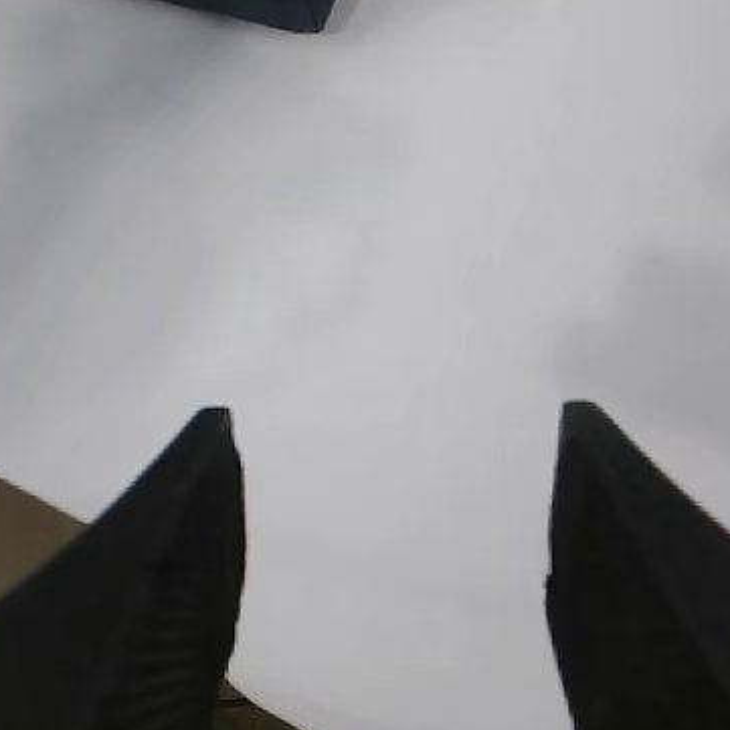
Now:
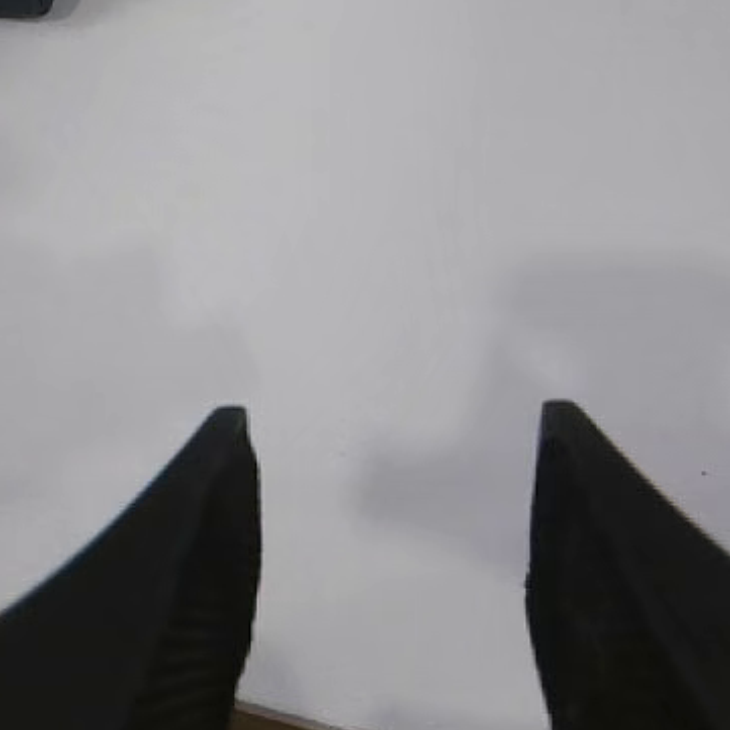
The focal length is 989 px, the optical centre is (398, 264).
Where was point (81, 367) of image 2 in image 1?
[313, 421]
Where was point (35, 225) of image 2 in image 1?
[285, 263]
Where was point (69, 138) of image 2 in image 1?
[326, 171]
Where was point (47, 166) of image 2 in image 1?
[302, 200]
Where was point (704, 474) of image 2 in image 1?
out of view
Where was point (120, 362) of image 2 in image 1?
[348, 423]
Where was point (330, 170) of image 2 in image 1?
[578, 242]
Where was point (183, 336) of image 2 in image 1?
[410, 406]
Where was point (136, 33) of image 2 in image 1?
[402, 59]
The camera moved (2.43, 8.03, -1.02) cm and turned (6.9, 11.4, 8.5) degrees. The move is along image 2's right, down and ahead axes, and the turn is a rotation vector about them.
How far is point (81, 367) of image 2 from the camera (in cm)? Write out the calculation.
Same point in image 1: (313, 421)
Lens distortion: small
Corrected for the turn = (313, 421) rotated by (-6.9, -11.4, -8.5) degrees = (139, 581)
Disparity in y = 581 - 367 = 214 px
Pixels from centre = 581 - 264 = 317 px
Depth = (focal length · move down - pixels from centre · move ahead) / disparity = (989 · 8.03 - 317 · (-1.02)) / 214 = (7941.67 - (-323.34)) / 214 = 8265.01 / 214 = 38.6 cm
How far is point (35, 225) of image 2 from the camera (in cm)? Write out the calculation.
Same point in image 1: (285, 263)
Lens distortion: small
Corrected for the turn = (285, 263) rotated by (-6.9, -11.4, -8.5) degrees = (87, 418)
Disparity in y = 418 - 225 = 193 px
Pixels from centre = 418 - 264 = 154 px
Depth = (focal length · move down - pixels from centre · move ahead) / disparity = (989 · 8.03 - 154 · (-1.02)) / 193 = (7941.67 - (-157.08)) / 193 = 8098.75 / 193 = 42.0 cm
